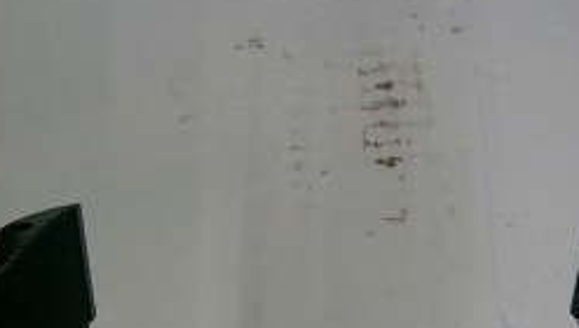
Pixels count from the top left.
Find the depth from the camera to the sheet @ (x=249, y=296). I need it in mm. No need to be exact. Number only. 277
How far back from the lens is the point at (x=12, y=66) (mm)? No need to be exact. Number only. 274
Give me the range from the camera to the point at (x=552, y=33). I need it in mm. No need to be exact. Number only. 334
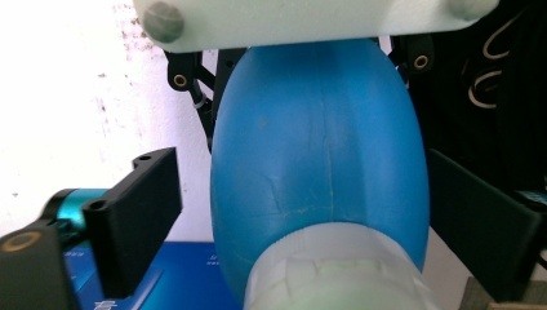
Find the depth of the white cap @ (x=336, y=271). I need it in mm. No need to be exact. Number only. 52
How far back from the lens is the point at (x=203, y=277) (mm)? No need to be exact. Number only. 266
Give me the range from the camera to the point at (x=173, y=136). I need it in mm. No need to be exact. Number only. 285
